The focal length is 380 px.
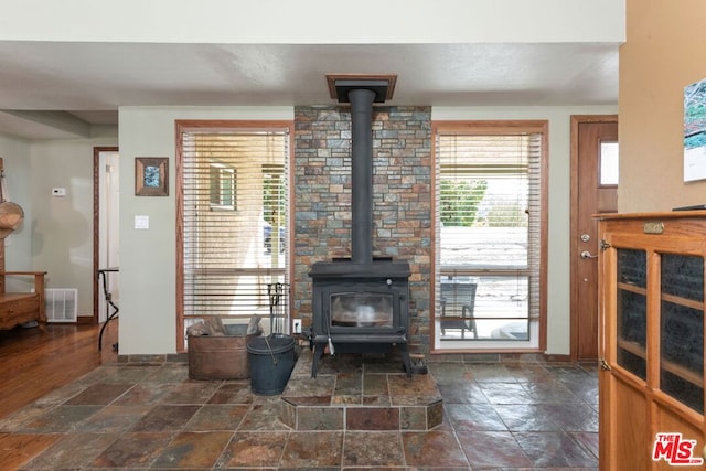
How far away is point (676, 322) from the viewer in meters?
1.15

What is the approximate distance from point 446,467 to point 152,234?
2.83 meters

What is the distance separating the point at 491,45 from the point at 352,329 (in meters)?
1.91

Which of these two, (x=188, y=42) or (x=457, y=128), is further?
(x=457, y=128)

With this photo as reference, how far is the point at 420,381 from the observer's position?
251 centimetres

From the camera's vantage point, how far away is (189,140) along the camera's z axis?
329 cm

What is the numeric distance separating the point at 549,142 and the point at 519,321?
5.10 ft

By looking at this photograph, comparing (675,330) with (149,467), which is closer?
(675,330)

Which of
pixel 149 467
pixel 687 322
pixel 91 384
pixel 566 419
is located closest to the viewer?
pixel 687 322

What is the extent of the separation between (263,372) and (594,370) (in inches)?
104

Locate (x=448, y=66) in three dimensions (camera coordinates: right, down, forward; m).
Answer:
(0.60, -1.06, 2.40)

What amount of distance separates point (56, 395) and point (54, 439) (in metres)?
0.69

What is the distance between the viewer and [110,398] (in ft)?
8.61

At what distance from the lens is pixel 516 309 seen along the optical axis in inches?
130

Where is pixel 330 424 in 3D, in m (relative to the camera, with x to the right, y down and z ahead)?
(-0.13, 1.10, 2.22)

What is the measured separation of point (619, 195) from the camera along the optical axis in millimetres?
2037

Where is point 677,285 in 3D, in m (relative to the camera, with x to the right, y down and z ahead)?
(0.97, 0.15, 1.14)

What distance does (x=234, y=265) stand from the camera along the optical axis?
131 inches

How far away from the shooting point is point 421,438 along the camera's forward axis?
6.98 feet

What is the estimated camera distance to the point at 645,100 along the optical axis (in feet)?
5.97

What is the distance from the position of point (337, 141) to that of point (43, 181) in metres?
3.85

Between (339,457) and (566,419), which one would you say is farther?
(566,419)

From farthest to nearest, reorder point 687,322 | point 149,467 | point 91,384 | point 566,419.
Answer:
point 91,384, point 566,419, point 149,467, point 687,322
